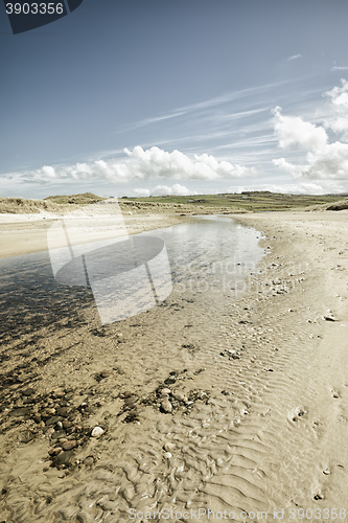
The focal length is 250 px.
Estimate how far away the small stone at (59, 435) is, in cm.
447.1
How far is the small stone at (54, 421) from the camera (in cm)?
479.7
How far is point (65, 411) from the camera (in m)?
4.984
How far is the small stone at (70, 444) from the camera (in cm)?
422.5
